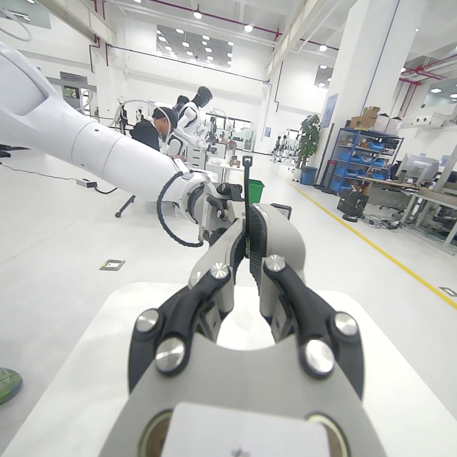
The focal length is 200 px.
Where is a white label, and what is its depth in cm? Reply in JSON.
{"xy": [246, 434], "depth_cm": 4.2}
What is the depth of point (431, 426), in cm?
29.3
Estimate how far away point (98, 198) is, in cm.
241.5
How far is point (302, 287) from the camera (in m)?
0.078
